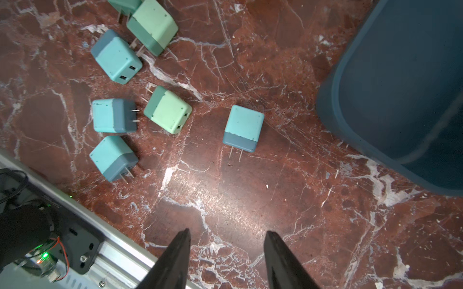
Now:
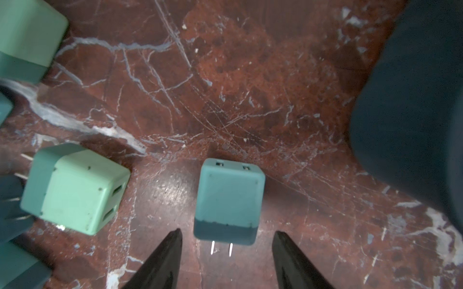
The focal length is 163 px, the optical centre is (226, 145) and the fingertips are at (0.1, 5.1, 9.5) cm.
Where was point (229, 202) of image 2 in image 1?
[243, 124]
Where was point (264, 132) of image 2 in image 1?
[268, 97]
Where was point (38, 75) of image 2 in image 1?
[159, 53]
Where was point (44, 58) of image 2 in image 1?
[164, 45]
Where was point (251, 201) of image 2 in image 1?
[255, 126]
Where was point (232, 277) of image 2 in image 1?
[238, 185]
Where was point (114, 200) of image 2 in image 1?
[183, 120]
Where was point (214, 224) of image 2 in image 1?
[234, 135]
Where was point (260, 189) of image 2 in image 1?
[260, 120]
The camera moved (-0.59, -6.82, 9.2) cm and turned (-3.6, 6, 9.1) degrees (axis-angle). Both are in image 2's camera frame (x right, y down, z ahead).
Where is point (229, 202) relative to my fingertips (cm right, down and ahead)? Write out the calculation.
Match in image 1: (243, 124)
Lens distortion: small
Without the rotation = (243, 124) rotated by (3.6, -6, -9.1) degrees = (222, 113)
Parallax in y = 113 - 202 = -89 px
Pixels from centre = 113 - 145 = -32 px
Depth = (focal length × move down - pixels from centre × move ahead) / parallax = (163 × (-6.82) - (-32) × 9.2) / (-89) = (-1111.66 - (-294.4)) / (-89) = -817.26 / (-89) = 9.2 cm
Right of the camera ≈ 0.2 cm
Down from the camera ≈ 3.0 cm
From the fingertips = (right, down, depth) - fingertips = (0.2, 3.0, 9.2) - (0.1, 5.1, 9.5) = (0.1, -2.1, -0.3) cm
Would the fingertips close on that exact spot? no
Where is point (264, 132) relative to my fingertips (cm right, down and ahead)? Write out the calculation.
Match in image 1: (268, 97)
Lens distortion: small, but non-square pixels can throw off triangulation
Depth by eye ≈ 11.9 cm
Right of the camera = (x - centre x) × depth / focal length = (264 - 226) × 11.9 / 163 = 2.8 cm
Down from the camera = (y - centre y) × depth / focal length = (132 - 145) × 11.9 / 163 = -0.9 cm
From the fingertips = (right, down, depth) - fingertips = (2.8, -0.9, 11.9) - (0.1, 5.1, 9.5) = (2.7, -6.0, 2.4) cm
Would the fingertips close on that exact spot? no
